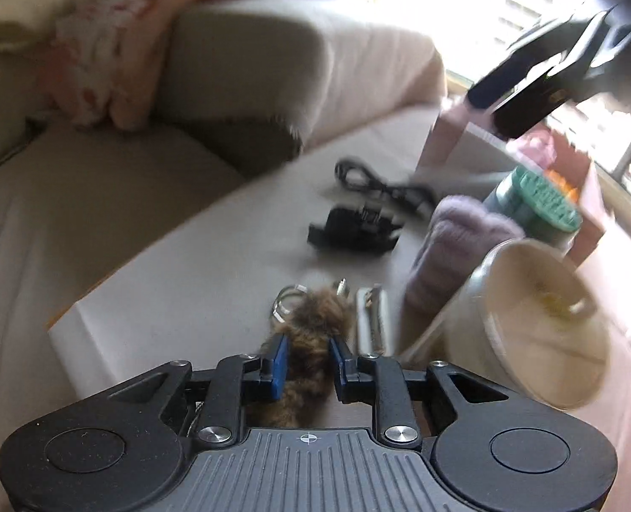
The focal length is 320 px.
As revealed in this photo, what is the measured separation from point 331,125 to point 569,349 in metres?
0.275

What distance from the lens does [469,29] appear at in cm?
158.8

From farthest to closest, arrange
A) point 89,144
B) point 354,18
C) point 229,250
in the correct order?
point 89,144 → point 354,18 → point 229,250

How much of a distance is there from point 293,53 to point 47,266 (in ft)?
1.083

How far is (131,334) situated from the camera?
6.65 inches

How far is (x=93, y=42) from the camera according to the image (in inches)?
11.19

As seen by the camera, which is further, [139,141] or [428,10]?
[428,10]

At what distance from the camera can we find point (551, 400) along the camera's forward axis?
0.075 meters

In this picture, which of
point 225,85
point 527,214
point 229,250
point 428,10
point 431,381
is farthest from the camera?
point 428,10

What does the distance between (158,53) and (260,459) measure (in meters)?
0.456

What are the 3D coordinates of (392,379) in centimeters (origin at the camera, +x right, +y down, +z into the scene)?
(2.2, 3.5, 8.4)

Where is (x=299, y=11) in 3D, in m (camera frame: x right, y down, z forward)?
(-0.014, -0.245, 0.247)

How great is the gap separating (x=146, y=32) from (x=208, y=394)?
1.450 feet

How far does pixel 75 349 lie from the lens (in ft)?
0.509

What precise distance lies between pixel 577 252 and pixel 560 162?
19.0 centimetres

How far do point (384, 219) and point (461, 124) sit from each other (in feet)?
0.405

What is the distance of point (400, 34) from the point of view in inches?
11.34

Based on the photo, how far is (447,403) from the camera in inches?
2.75

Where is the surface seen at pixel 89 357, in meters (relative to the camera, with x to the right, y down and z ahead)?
(-0.141, 0.063, 0.154)

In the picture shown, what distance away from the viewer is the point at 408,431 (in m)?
0.060

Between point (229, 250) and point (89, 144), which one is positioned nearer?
point (229, 250)

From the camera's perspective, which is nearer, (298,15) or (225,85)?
(298,15)

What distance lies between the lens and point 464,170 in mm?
260
